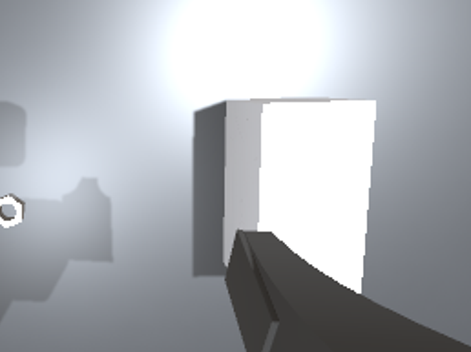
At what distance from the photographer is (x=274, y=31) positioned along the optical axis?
0.888ft

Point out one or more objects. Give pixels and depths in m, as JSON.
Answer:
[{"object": "nut", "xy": [2, 217], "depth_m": 0.246}, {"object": "block", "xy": [301, 178], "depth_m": 0.215}]

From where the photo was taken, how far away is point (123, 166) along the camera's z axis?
10.38 inches

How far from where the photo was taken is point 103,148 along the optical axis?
0.850 feet

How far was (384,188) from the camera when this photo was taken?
302 millimetres

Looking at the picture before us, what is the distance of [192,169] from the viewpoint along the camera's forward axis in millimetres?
273

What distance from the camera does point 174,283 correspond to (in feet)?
0.93
